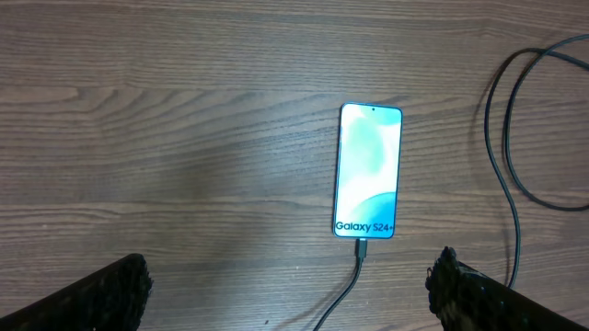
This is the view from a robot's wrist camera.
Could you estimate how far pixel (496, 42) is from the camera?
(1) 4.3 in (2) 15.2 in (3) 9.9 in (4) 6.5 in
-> (2)
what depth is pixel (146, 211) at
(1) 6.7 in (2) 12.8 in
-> (2)
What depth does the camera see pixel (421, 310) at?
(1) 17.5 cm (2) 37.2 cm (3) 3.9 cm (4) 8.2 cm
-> (2)
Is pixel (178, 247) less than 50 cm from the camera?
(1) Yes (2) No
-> (1)
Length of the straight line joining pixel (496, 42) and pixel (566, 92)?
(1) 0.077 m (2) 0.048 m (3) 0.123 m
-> (3)
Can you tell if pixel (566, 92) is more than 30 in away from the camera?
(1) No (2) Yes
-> (1)
